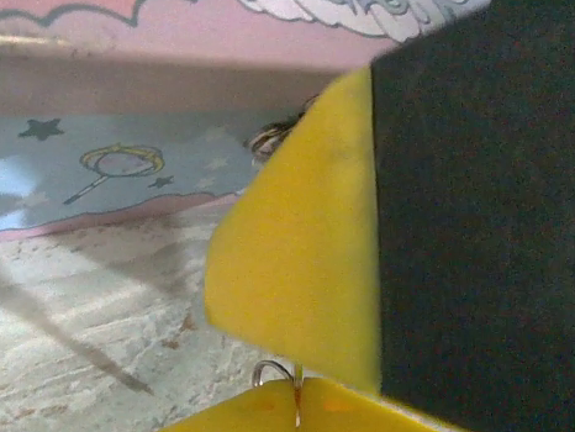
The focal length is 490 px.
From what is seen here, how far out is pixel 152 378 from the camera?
121mm

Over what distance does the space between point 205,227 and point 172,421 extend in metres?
0.056

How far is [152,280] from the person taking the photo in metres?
0.132

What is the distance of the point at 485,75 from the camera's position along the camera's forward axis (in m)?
0.045

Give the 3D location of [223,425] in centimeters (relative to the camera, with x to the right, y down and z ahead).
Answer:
(-1.0, 3.2, 7.2)

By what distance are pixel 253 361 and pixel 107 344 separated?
42 mm

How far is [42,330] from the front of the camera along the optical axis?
0.111 meters

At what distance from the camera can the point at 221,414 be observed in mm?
75

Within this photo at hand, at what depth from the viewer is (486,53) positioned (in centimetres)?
4.5

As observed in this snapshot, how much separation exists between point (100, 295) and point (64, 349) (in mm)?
16

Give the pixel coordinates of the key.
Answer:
[275, 370]

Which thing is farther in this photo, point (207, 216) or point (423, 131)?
point (207, 216)

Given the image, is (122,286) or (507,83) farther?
(122,286)

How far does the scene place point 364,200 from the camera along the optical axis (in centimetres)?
5.5

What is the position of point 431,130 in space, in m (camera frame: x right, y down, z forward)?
(0.014, -0.009, 0.049)

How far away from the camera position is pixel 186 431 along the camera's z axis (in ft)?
0.230

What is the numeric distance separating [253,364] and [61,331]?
0.176 ft

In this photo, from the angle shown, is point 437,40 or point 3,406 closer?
point 437,40
